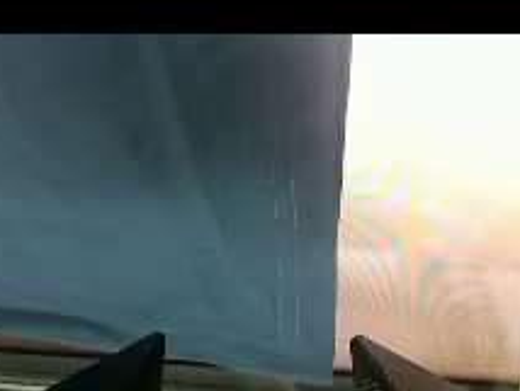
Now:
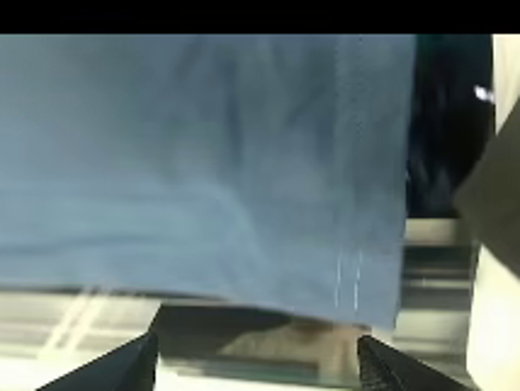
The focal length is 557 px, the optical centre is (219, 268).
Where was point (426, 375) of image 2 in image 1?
on the gripper
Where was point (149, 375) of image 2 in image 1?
on the gripper
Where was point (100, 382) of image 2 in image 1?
on the gripper
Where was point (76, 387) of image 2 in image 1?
on the gripper
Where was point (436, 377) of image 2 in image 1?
on the gripper
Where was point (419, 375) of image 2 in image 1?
on the gripper
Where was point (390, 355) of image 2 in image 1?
on the gripper
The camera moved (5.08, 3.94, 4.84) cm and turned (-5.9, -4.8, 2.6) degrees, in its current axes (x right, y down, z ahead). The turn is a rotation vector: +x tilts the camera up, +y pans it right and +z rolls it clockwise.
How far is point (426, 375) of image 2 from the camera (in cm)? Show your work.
In image 1: it moves with the camera, so can't triangulate
Depth ≈ 13.5 cm
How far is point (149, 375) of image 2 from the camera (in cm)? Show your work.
In image 1: it moves with the camera, so can't triangulate
Depth ≈ 15.6 cm
